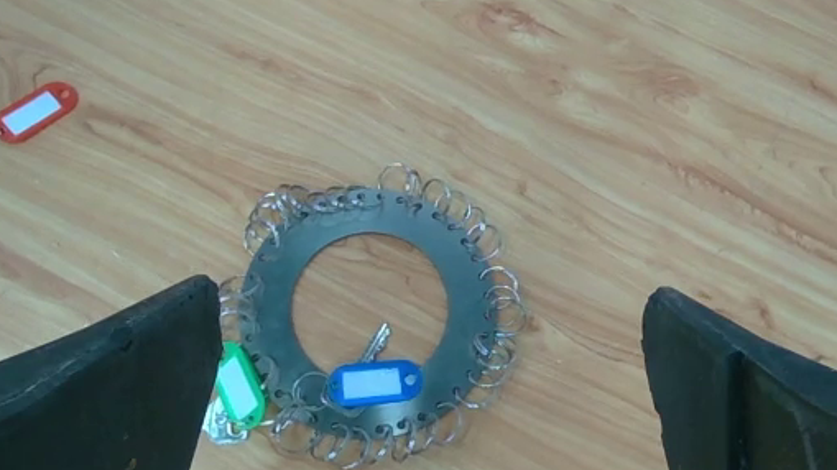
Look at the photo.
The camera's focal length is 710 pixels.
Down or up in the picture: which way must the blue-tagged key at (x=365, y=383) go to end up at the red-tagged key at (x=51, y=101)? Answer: Up
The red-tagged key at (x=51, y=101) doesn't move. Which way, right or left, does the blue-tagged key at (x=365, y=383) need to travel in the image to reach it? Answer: Left
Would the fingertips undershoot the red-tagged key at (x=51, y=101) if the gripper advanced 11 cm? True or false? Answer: True
